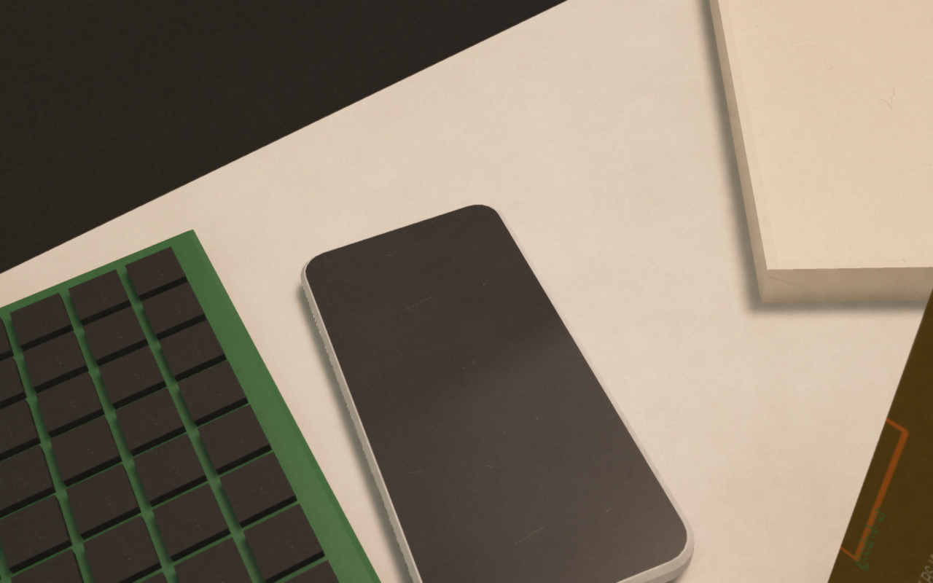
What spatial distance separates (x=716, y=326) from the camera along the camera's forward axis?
32.5cm

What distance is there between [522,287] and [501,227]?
29 mm

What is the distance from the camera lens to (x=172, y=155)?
547mm

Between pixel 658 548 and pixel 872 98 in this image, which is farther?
pixel 872 98

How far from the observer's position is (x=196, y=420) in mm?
297

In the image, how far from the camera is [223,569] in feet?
0.866

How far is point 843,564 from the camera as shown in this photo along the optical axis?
189 mm

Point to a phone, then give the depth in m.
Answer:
(488,413), 0.300 m

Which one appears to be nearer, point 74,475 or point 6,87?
point 74,475

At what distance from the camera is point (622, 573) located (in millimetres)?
263

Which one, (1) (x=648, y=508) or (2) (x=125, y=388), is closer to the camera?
(1) (x=648, y=508)

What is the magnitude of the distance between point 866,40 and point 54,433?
329mm

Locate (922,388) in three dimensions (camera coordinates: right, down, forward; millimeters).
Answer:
(65, 14, 148)

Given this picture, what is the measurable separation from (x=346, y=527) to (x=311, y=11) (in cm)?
34.6

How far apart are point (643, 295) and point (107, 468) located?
17.0 centimetres

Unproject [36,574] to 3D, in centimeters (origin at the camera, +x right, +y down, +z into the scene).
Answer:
(-11.0, 7.3, 26.8)

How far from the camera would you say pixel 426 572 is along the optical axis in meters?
0.268

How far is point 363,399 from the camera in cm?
30.7
